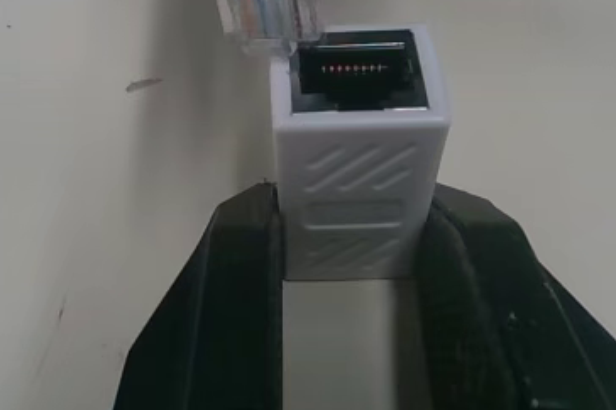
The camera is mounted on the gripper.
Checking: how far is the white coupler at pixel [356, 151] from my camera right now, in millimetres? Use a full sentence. From the viewpoint of this photo, the white coupler at pixel [356, 151] is 81 mm away.
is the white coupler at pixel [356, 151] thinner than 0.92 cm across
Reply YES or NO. NO
